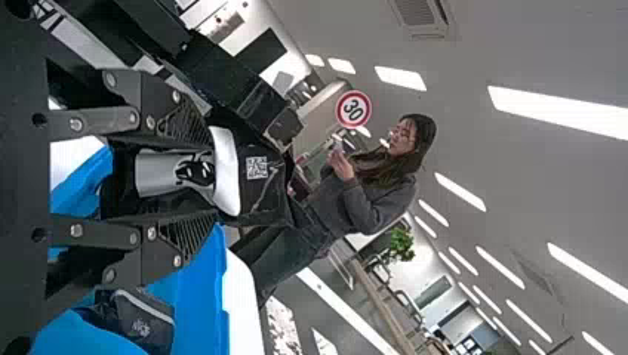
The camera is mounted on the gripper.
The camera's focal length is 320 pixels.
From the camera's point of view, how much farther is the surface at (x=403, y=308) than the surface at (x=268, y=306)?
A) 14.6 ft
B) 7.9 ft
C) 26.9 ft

A) 14.6 ft

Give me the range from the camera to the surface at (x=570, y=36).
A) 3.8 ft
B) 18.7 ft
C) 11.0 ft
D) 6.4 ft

D) 6.4 ft

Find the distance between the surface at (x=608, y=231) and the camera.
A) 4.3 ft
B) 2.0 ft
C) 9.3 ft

C) 9.3 ft

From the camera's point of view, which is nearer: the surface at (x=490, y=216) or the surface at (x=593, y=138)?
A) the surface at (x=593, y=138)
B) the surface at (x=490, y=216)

A) the surface at (x=593, y=138)

